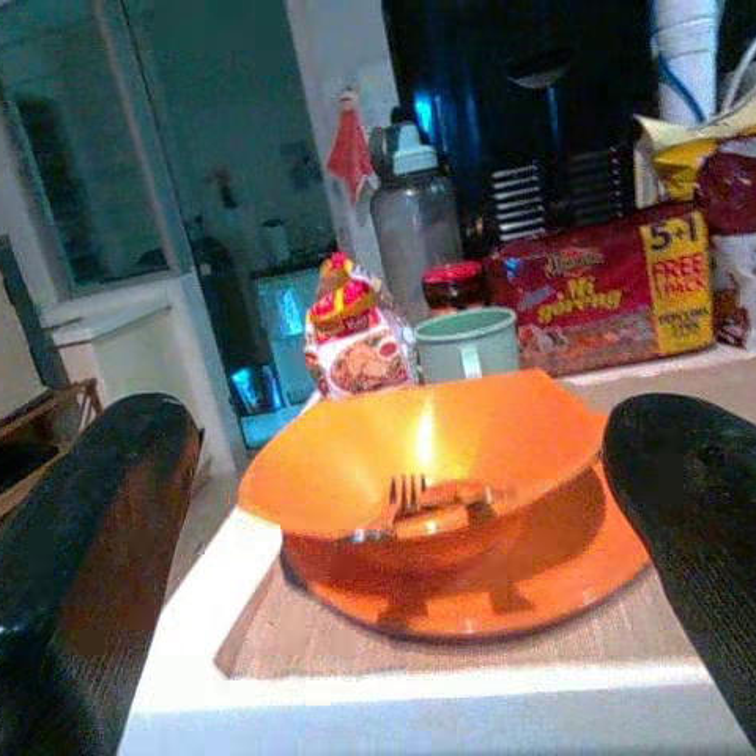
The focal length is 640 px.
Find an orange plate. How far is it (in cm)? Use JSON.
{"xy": [574, 552], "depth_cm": 29.7}
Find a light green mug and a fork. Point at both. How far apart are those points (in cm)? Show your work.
Light green mug: at (462, 345), depth: about 46.3 cm
Fork: at (407, 487), depth: about 38.4 cm
Offset in the image plane: about 9.9 cm
Depth offset = 46.3 - 38.4 = 7.9 cm
Straight-line distance = sqrt(offset in the image plane^2 + depth offset^2) = sqrt(9.9^2 + 7.9^2) = 12.7 cm
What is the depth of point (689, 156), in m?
0.57
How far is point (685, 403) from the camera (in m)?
0.09
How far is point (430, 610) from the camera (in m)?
0.28
